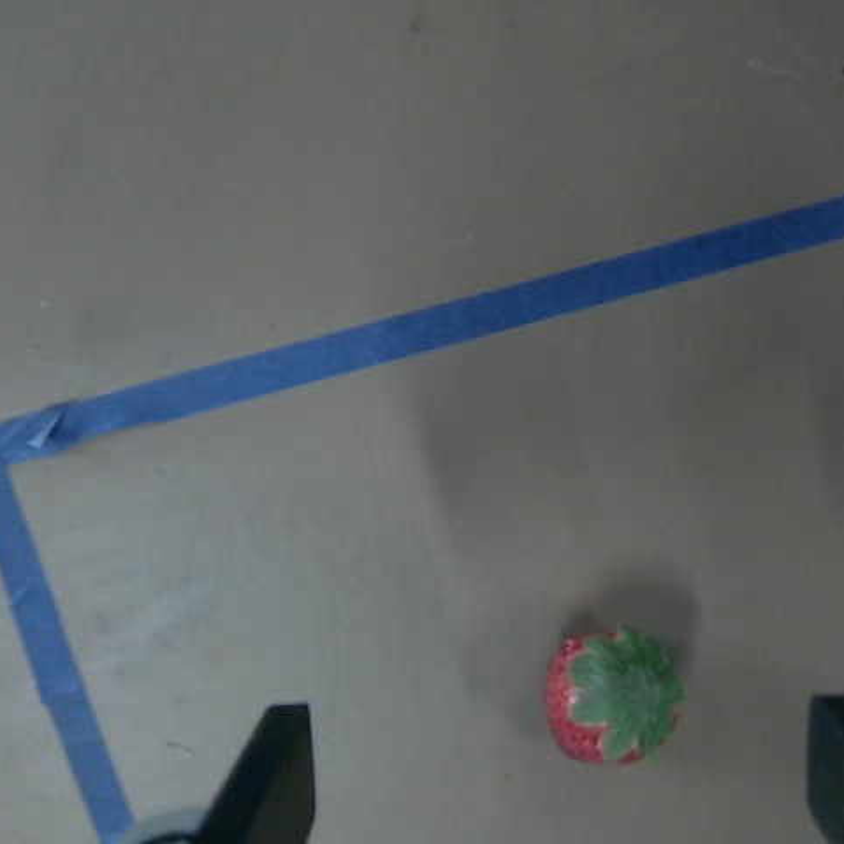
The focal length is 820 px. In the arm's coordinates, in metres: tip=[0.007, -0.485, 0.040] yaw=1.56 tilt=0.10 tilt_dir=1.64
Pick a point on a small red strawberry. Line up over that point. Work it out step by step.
Small red strawberry: at (614, 686)
Spot straight below the gripper: (525, 635)
Error right in the image ≈ 0.017 m
Error up in the image ≈ -0.004 m
Image right, in the arm's axes = (cos(yaw), sin(yaw)) = (cos(1.56), sin(1.56)) = (0.011, 1.000)
Image up, in the arm's axes = (-sin(yaw), cos(yaw)) = (-1.000, 0.011)
Move = error right · image right + error up · image up = 0.017 · (0.011, 1.000) + (-0.004) · (-1.000, 0.011) = (0.004, 0.017) m
New position = tip + move = (0.007, -0.485) + (0.004, 0.017) = (0.011, -0.468) m
Length of the move = √(0.004² + 0.017²) = 0.017 m
Lined up before the move (within 0.02 m)? 0.017 < 0.02, so yes
